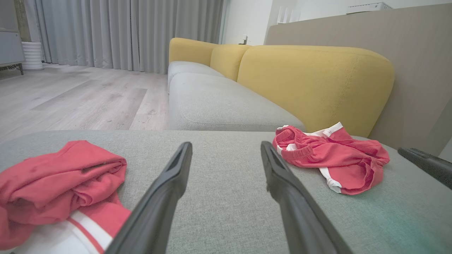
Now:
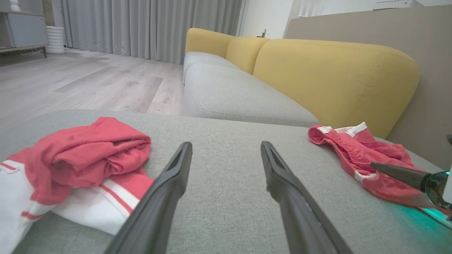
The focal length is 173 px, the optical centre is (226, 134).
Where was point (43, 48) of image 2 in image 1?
[19, 64]
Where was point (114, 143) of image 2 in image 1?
[83, 170]
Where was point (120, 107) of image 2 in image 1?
[103, 122]
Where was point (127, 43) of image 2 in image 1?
[108, 55]
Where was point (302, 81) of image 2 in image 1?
[285, 85]
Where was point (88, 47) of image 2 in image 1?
[67, 61]
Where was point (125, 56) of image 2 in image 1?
[107, 69]
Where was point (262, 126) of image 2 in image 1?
[246, 135]
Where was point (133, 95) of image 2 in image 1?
[116, 108]
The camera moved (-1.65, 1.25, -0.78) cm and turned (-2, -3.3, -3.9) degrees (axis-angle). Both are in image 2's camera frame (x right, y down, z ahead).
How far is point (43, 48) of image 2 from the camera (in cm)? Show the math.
Same point in image 1: (19, 64)
Lens distortion: too large to triangulate
Depth ≈ 200.6 cm
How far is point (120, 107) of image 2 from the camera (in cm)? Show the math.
Same point in image 1: (103, 122)
Lens distortion: small
Without the rotation = (103, 122) rotated by (2, 3.3, 3.9) degrees = (118, 109)
Parallax in x = 118 − 120 = -2 px, too small to triangulate
Depth ≈ 123.0 cm
